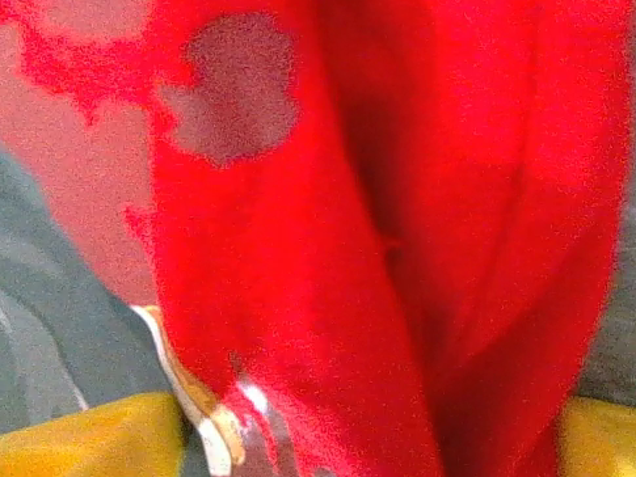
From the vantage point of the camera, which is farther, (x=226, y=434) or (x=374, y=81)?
(x=226, y=434)

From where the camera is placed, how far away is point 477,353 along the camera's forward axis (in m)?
0.077

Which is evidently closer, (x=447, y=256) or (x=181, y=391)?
(x=447, y=256)

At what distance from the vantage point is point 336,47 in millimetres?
70

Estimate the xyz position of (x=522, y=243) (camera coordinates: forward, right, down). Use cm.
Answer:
(7.0, 2.9, 0.1)

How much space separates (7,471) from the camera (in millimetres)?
74

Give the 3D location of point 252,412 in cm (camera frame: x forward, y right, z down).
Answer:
(9.0, -1.1, 3.0)

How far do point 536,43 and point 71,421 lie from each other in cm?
8.7

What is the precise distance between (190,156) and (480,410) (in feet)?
0.188

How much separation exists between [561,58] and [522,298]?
34 millimetres

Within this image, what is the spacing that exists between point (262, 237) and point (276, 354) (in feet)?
0.056

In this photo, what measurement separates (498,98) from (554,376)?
0.140 ft

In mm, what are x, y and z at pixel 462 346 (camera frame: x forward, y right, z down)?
(77, 22, 16)

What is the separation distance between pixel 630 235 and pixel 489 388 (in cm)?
3.1

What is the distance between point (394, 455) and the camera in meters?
0.076

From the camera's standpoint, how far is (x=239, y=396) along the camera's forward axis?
8.8 centimetres

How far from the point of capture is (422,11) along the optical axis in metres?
0.065

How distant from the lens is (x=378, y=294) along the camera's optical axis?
7.1 centimetres

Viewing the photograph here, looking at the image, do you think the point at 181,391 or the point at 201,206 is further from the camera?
the point at 181,391

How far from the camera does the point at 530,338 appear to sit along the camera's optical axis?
75 mm

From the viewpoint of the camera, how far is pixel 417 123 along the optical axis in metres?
0.070
